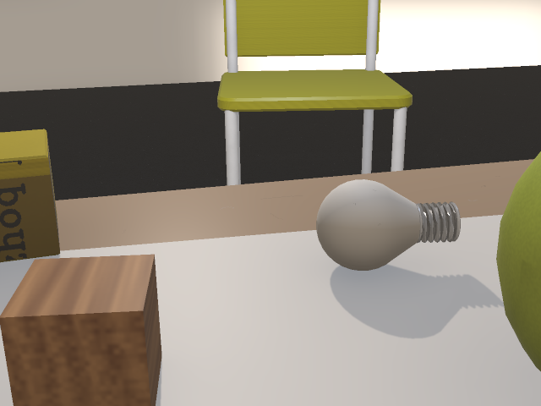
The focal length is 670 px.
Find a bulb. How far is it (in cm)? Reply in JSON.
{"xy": [379, 224], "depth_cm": 21.1}
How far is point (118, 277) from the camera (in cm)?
15.7
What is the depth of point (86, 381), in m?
0.146
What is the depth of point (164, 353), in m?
0.180
